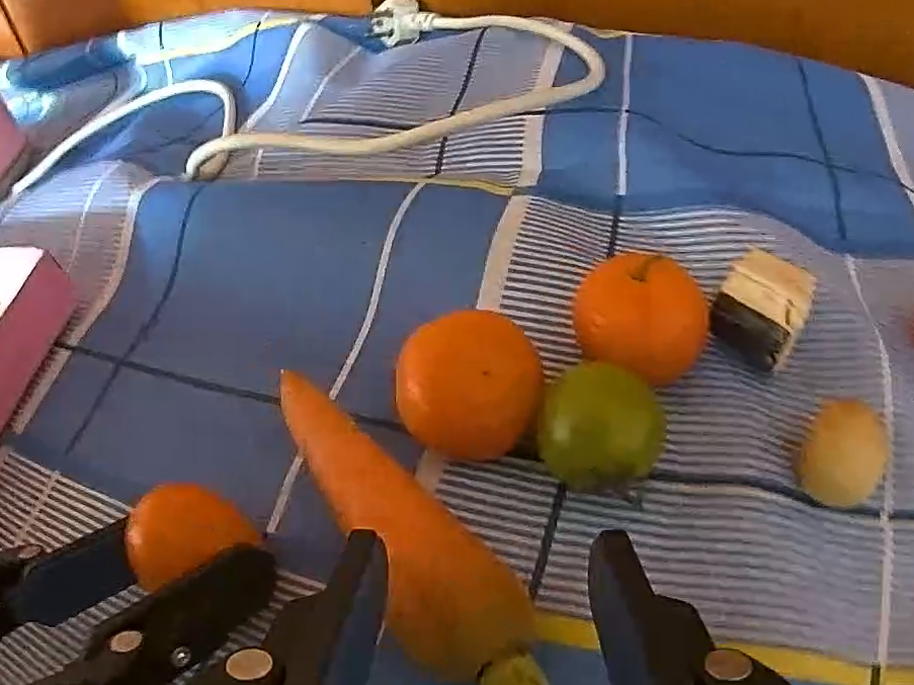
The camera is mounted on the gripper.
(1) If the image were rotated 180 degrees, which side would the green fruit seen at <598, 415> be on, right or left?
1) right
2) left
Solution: 2
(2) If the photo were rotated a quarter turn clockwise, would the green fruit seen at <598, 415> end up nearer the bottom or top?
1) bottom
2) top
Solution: 1
